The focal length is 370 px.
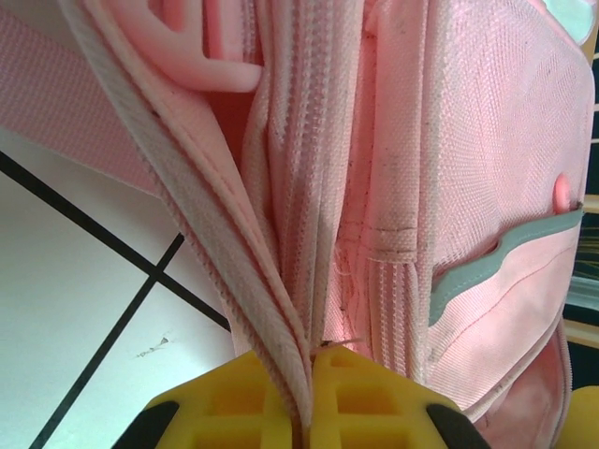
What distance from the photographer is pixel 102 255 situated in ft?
0.383

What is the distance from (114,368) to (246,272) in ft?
0.301

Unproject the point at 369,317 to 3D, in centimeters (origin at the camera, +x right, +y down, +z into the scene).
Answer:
(2.1, 2.6, 10.7)

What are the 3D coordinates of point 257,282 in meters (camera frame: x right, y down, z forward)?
(-0.007, 0.010, 0.063)

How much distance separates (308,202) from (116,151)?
6.7cm

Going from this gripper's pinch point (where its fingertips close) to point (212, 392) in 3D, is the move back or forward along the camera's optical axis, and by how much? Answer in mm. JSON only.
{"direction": "back", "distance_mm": 25}

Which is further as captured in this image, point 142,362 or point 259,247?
point 142,362

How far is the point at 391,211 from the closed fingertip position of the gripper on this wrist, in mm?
45

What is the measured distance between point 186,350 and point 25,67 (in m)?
0.109

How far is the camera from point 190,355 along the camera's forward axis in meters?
0.151

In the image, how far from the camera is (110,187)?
0.380 ft

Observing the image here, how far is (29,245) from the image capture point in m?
0.100

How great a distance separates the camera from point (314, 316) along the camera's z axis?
0.087 m

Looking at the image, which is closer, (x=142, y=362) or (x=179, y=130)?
(x=179, y=130)

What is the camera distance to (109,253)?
0.388 ft

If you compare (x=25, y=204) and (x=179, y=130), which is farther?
(x=25, y=204)

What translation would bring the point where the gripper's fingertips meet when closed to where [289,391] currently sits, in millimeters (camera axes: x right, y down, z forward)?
(-3, -6, -31)

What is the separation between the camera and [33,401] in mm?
106

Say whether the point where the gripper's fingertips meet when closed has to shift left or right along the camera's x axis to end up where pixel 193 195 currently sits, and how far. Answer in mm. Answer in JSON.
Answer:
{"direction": "left", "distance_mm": 19}

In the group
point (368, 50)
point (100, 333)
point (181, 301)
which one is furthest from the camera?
point (181, 301)

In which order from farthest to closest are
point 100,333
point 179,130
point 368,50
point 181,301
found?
1. point 181,301
2. point 100,333
3. point 368,50
4. point 179,130

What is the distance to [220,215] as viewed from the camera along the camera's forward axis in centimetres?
6.3

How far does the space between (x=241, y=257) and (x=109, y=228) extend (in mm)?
74

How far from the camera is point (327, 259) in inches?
3.38

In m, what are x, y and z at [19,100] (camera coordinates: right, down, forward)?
(-0.072, -0.032, 0.094)

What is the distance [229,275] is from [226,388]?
0.083 feet
